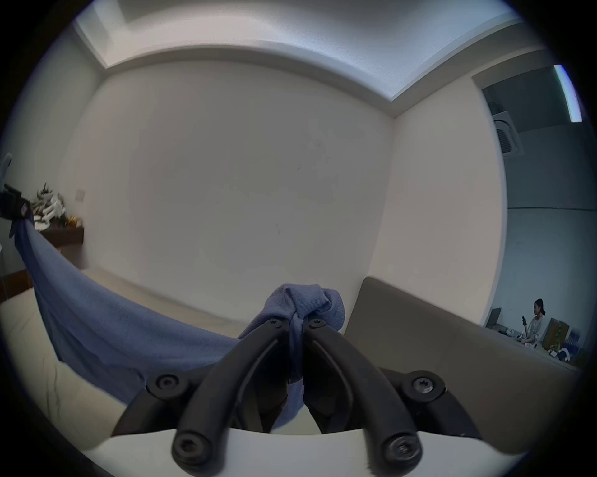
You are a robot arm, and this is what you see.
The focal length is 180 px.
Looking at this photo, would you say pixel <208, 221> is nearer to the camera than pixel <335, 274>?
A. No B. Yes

B

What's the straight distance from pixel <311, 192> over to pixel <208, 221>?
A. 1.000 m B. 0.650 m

B

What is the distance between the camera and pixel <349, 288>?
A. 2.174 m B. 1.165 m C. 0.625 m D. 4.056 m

B

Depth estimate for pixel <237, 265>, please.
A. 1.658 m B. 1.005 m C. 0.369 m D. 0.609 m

B

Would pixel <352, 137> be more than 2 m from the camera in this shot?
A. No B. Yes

A

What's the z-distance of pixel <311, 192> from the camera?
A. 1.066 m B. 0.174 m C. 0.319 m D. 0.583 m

A

